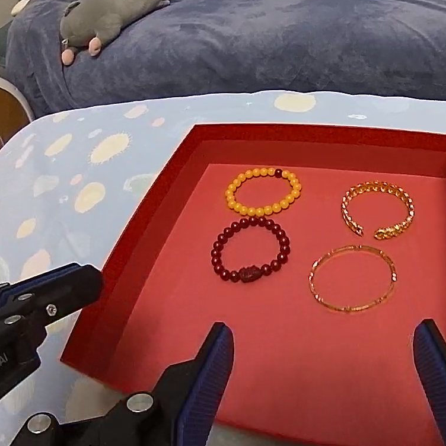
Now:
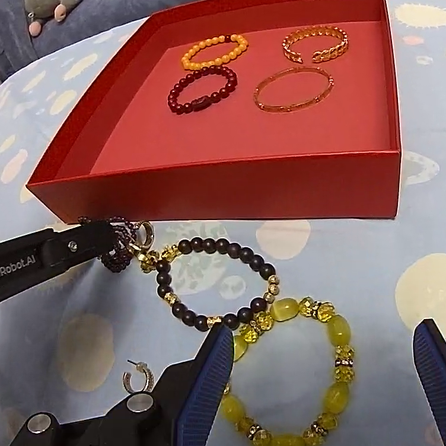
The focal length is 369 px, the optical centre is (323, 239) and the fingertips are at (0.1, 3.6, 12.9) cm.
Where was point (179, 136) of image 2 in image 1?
[225, 313]
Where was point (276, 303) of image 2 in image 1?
out of view
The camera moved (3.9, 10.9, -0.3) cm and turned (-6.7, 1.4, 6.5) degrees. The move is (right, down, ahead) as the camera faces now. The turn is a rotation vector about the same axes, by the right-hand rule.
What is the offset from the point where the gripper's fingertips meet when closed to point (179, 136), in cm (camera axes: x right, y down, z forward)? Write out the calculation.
In image 1: (225, 313)
Lens distortion: too large to triangulate
Estimated depth ~ 25.5 cm
Right of the camera ~ -10.8 cm
Down from the camera ~ -7.8 cm
From the fingertips = (right, down, depth) - fingertips = (-10.8, -7.8, 25.5) - (0.1, 3.6, 12.9) = (-10.9, -11.4, 12.6) cm
Is that point where the fingertips would close? no
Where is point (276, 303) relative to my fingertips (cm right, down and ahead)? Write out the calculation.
In image 1: out of view, so can't triangulate
Estimated depth ~ 17.4 cm
Right of the camera = (x - centre x) * depth / focal length = (276 - 323) * 17.4 / 369 = -2.2 cm
Down from the camera = (y - centre y) * depth / focal length = (303 - 239) * 17.4 / 369 = 3.0 cm
From the fingertips = (right, down, depth) - fingertips = (-2.2, 3.0, 17.4) - (0.1, 3.6, 12.9) = (-2.3, -0.6, 4.5) cm
Is that point where the fingertips would close? no
